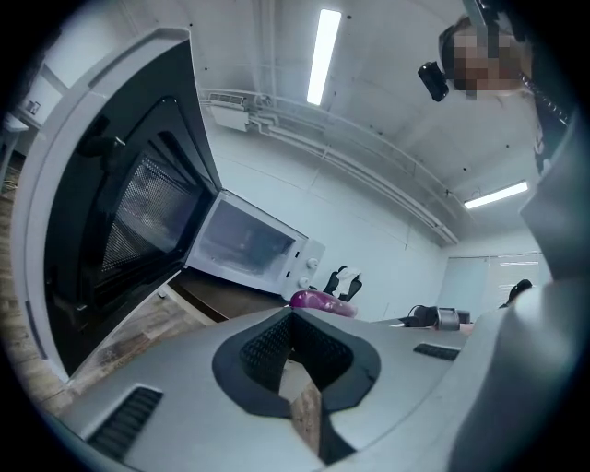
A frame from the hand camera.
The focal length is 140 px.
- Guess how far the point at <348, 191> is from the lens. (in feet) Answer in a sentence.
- The camera is separated from the point at <348, 191> by 8.9 ft.
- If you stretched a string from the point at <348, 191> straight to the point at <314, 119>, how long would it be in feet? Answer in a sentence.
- The distance separating the point at <348, 191> and the point at <314, 119> is roughly 5.3 ft.
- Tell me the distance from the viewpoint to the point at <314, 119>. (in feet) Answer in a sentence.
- The point at <314, 119> sits 7.3 ft from the camera.
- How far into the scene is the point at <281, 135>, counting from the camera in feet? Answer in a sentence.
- The camera is separated from the point at <281, 135> by 7.5 ft.
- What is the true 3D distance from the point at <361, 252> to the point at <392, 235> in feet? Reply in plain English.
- Straight-line distance, the point at <361, 252> to the point at <392, 235>: 2.9 ft.
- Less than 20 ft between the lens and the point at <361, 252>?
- Yep
